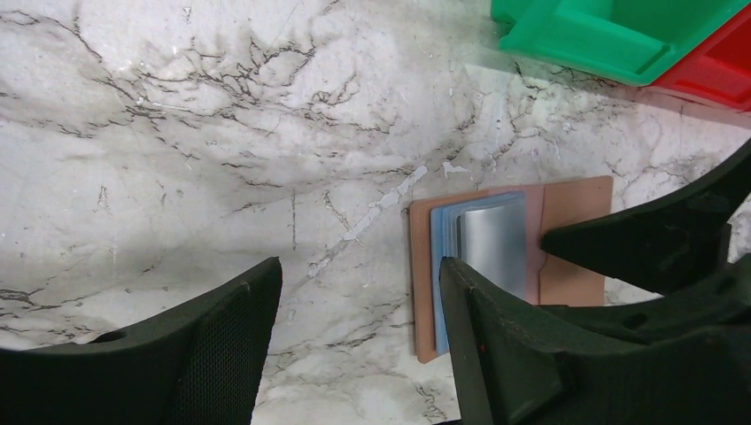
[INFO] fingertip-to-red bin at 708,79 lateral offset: Right: 22.7 cm
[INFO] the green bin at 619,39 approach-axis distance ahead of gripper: 12.6 cm
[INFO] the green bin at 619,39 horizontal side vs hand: Right
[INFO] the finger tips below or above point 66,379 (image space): Above
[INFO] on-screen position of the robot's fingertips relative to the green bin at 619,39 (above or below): Below
